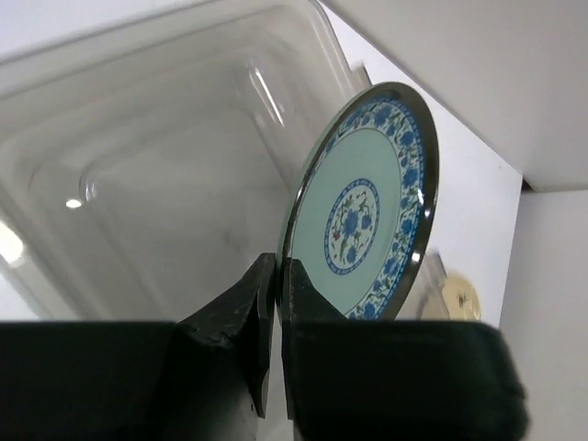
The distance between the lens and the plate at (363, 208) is 0.196 metres.
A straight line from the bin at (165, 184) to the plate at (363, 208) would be 0.205 metres long.
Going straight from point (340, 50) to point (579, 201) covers 0.562 metres.
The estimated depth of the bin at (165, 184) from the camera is 0.328 metres.
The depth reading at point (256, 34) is 0.356 metres.
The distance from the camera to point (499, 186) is 0.651 metres.
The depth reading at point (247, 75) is 0.368 metres.
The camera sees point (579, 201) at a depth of 0.674 metres.
